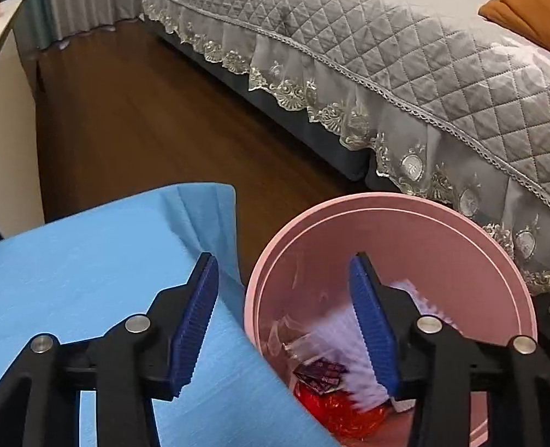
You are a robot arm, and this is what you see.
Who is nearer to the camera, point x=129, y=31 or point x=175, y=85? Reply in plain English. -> Between point x=129, y=31 and point x=175, y=85, the one more in the foreground is point x=175, y=85.
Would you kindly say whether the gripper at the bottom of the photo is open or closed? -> It is open.
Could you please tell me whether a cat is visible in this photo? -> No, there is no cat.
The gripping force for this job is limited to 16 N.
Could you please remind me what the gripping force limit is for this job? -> The gripping force limit is 16 N.
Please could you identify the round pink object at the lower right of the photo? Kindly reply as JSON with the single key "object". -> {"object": "bin"}
